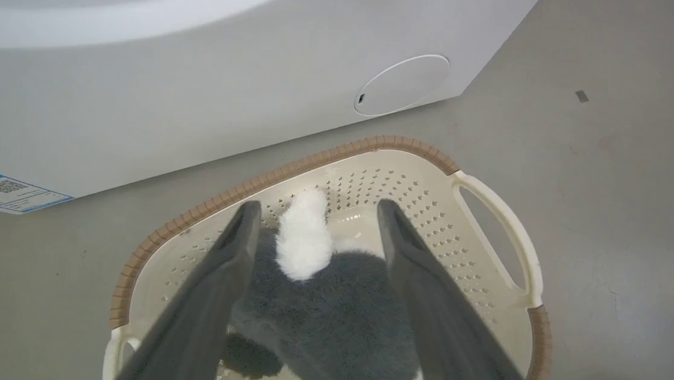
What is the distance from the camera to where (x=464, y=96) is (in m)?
0.463

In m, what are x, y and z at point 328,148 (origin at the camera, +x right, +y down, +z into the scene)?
(-0.013, -0.058, 0.414)

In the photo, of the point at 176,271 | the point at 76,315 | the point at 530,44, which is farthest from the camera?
the point at 530,44

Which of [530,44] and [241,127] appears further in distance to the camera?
[530,44]

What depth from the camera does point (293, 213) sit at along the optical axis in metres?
0.283

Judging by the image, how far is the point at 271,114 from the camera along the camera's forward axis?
1.052ft

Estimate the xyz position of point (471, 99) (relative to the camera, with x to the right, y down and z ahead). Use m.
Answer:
(0.207, -0.139, 0.463)

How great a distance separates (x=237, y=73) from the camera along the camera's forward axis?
24.8 centimetres

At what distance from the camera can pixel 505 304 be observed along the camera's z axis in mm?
247

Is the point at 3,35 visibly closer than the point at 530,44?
Yes

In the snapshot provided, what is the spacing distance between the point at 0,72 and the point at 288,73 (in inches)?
7.94

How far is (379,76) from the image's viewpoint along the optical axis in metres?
0.312

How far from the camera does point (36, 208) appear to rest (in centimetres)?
36.4

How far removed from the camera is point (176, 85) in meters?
0.239

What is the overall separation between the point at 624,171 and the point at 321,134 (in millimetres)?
458

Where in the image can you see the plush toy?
(333, 326)

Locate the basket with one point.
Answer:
(329, 157)

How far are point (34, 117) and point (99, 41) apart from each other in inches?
4.20

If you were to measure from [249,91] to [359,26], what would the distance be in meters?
0.114
